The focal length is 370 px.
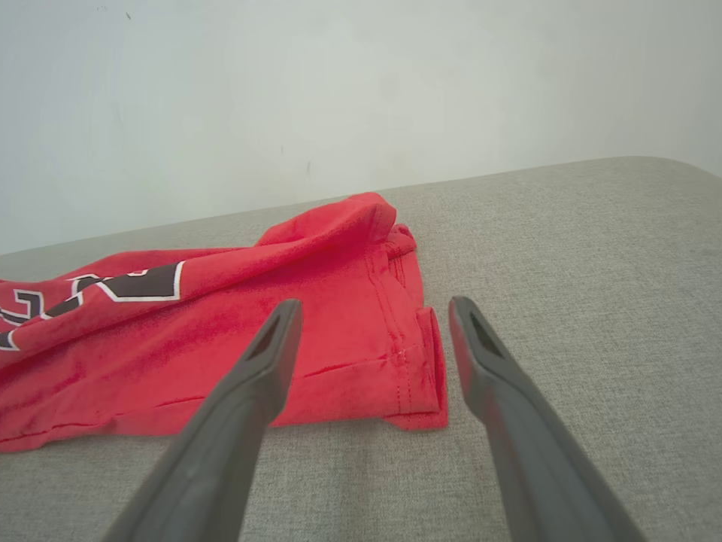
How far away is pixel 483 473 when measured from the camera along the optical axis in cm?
14.8

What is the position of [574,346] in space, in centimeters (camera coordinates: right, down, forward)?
(11.6, 4.0, 18.8)

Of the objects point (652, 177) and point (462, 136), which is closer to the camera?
point (652, 177)

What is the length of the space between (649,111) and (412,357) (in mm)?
615

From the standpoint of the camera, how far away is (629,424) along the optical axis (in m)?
0.15

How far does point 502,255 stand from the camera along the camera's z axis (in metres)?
0.27

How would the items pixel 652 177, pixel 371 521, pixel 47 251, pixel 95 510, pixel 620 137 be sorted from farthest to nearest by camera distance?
1. pixel 620 137
2. pixel 47 251
3. pixel 652 177
4. pixel 95 510
5. pixel 371 521

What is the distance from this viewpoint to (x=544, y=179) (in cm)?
39.3

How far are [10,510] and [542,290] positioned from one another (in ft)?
1.04

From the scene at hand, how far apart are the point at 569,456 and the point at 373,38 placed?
1.923 feet

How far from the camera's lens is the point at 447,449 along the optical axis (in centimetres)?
16.0

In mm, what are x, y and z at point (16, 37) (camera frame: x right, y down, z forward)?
(-494, -336, 563)

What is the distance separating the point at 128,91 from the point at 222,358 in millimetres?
569

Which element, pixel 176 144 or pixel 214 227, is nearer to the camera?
pixel 214 227

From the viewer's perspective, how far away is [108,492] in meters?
0.18

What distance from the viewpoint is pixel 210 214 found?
0.68 meters

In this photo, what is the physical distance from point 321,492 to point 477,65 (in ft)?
1.86

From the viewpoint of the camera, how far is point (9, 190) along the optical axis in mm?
682

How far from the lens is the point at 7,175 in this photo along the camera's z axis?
669 millimetres

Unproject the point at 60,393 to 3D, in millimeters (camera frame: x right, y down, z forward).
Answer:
(-165, 67, 207)

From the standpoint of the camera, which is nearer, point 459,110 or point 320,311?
point 320,311

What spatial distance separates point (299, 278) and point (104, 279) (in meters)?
0.11

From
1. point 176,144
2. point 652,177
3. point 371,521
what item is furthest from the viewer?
point 176,144
